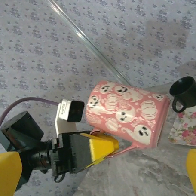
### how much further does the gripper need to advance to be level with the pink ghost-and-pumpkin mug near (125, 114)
About 13.4 cm, forward only.

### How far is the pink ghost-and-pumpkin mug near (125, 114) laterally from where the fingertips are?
Something like 3.2 cm to the right.

